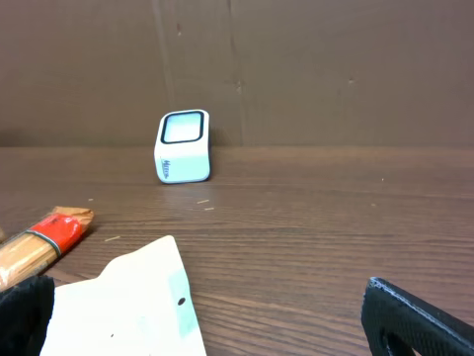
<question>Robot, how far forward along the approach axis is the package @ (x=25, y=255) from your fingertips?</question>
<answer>0.17m</answer>
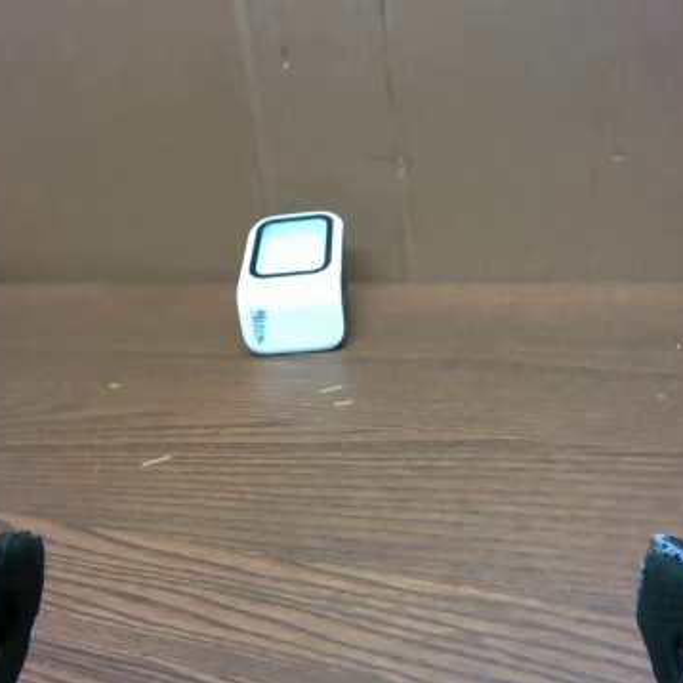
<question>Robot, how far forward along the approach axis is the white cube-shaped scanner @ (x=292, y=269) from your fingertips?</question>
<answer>0.44m</answer>
